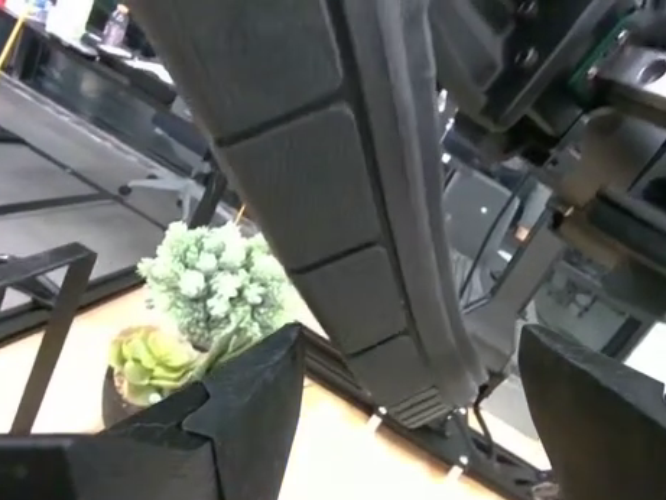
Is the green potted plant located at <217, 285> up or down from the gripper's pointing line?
down

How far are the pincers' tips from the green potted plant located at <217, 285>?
316 millimeters

